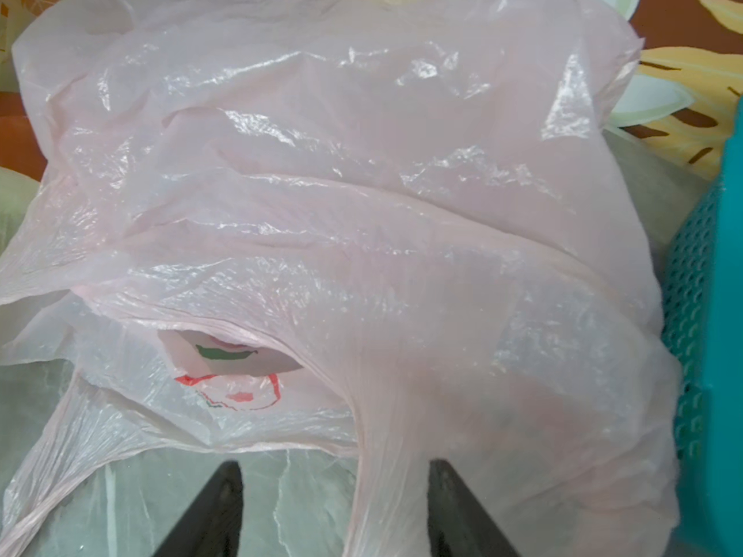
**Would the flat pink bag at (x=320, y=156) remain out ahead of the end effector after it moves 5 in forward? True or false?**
False.

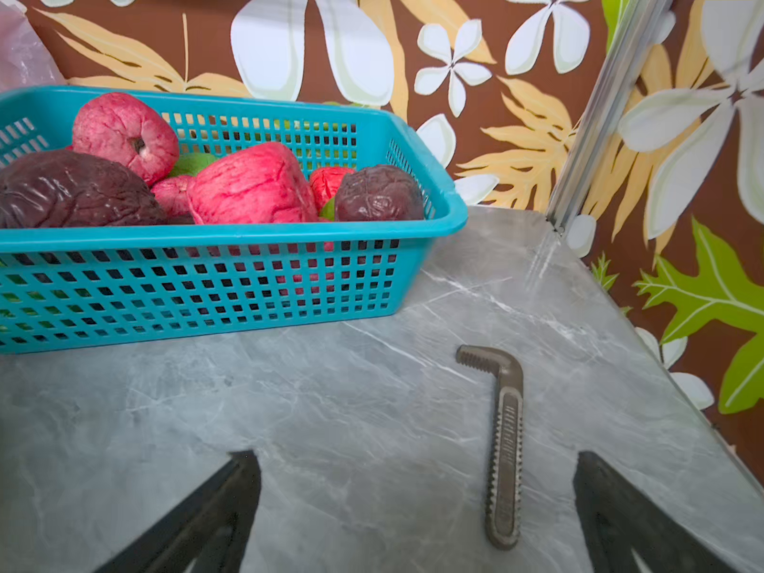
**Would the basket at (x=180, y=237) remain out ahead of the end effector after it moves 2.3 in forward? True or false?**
True.

